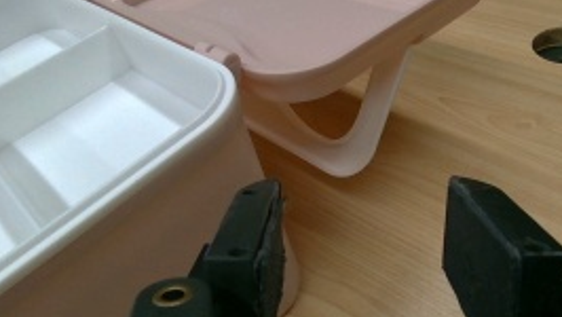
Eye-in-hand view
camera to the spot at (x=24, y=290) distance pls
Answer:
Maybe 0.131 m.
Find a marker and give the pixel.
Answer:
I can't spot any marker.
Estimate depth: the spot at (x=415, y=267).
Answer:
Around 0.237 m.
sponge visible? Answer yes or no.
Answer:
no
